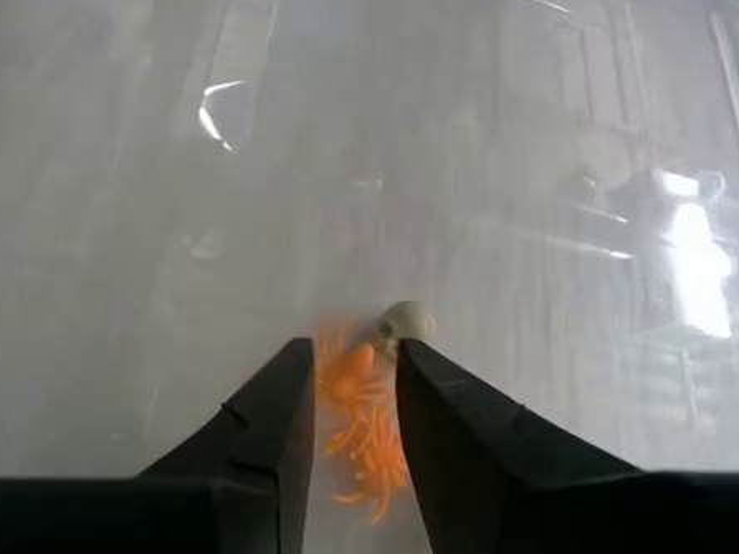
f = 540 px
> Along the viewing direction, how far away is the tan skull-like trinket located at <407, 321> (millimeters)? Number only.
148
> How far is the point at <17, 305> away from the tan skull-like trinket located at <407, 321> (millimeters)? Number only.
97
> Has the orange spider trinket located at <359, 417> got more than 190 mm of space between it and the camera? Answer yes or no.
no
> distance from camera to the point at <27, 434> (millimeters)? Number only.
108
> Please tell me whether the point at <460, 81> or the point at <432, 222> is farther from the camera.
point at <460, 81>
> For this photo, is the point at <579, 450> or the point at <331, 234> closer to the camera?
point at <579, 450>
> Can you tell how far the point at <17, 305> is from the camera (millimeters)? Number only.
116
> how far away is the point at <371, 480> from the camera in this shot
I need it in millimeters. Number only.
130
